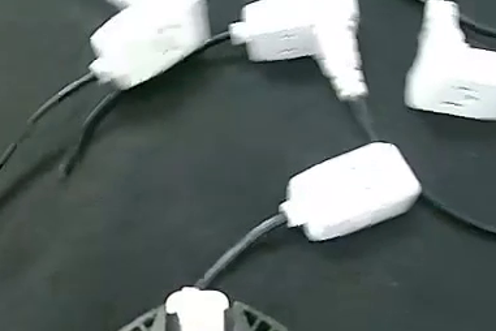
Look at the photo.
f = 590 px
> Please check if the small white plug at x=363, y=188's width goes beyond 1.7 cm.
yes
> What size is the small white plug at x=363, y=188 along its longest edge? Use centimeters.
5.8
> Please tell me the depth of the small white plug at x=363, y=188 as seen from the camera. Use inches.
10.2
